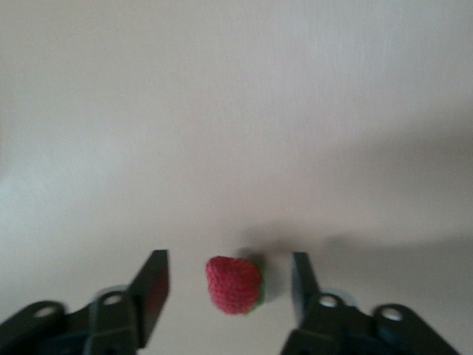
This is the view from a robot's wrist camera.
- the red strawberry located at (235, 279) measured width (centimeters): 2.9
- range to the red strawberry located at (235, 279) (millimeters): 168
